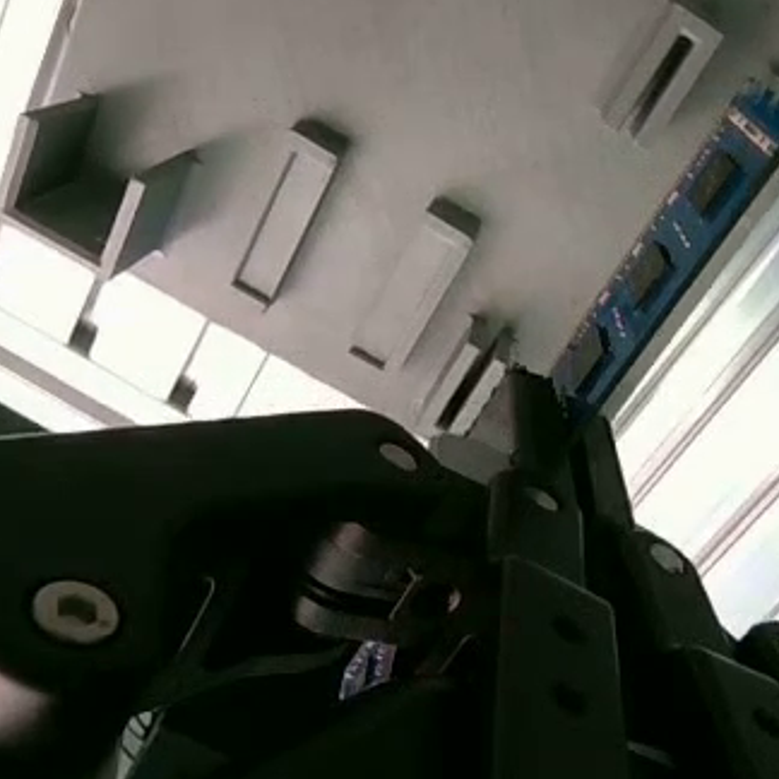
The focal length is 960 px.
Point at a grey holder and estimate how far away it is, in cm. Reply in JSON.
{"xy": [104, 217], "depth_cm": 29.5}
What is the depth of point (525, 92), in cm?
28.1
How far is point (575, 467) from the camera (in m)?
0.150
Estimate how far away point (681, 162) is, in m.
0.287
